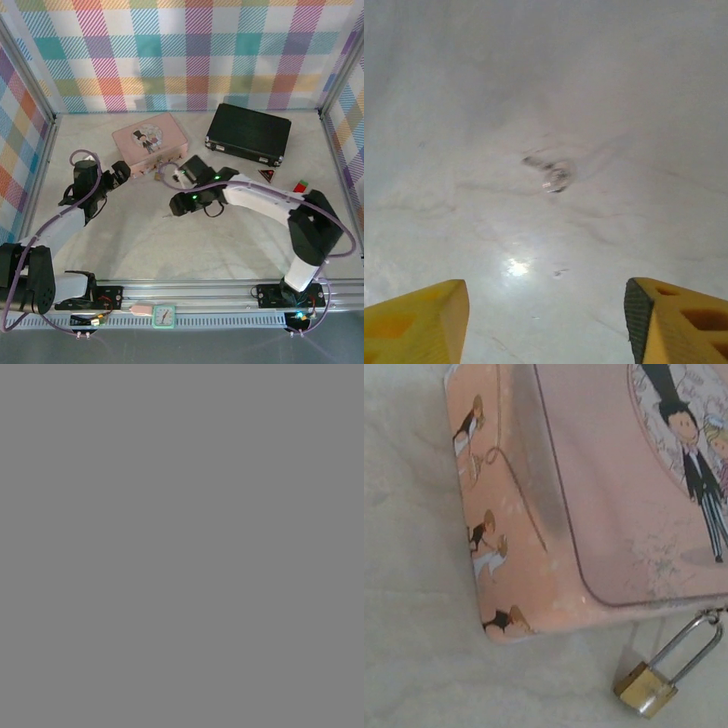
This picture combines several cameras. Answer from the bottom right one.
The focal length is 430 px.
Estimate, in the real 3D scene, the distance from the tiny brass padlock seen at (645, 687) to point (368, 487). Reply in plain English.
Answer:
That's roughly 0.187 m.
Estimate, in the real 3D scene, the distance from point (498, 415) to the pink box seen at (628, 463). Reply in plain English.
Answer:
That's roughly 0.066 m.
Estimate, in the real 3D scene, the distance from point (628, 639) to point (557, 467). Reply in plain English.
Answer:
That's roughly 0.149 m.
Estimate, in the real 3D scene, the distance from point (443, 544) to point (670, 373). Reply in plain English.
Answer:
That's roughly 0.161 m.
